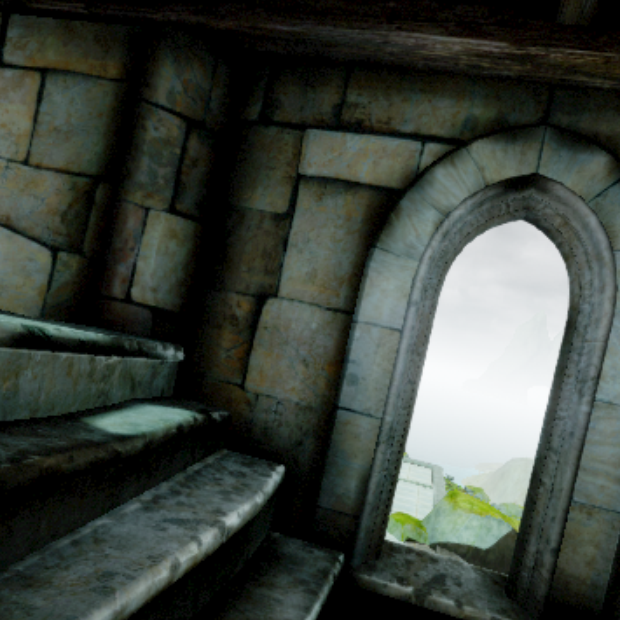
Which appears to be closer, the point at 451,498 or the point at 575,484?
the point at 575,484

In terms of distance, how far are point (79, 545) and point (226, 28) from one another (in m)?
2.26

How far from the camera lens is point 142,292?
8.92ft

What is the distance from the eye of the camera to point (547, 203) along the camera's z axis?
260cm

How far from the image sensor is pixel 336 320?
2.71 m

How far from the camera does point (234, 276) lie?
284cm

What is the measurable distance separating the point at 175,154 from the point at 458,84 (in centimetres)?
138

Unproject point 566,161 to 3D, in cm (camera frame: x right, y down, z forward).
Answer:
(113, -65, 255)

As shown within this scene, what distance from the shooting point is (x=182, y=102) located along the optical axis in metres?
2.78

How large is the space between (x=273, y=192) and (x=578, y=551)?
216cm

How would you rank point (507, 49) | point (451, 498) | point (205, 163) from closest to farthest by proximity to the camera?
point (507, 49) < point (205, 163) < point (451, 498)

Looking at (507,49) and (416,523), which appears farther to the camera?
(416,523)

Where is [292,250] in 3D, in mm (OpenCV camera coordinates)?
(-89, -284, 2788)

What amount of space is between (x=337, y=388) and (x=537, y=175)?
1305 millimetres

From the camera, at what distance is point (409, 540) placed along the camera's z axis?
19.5 m

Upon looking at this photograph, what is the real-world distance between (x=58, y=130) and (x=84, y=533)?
2113mm

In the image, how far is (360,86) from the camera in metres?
2.80

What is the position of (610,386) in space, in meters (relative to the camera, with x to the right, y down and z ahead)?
(1.29, 0.34, 2.40)

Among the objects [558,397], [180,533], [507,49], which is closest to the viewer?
[180,533]

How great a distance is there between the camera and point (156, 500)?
1.82 meters

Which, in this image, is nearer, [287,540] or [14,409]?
[14,409]

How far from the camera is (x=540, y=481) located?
2.54 metres

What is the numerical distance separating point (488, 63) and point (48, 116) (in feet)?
6.86
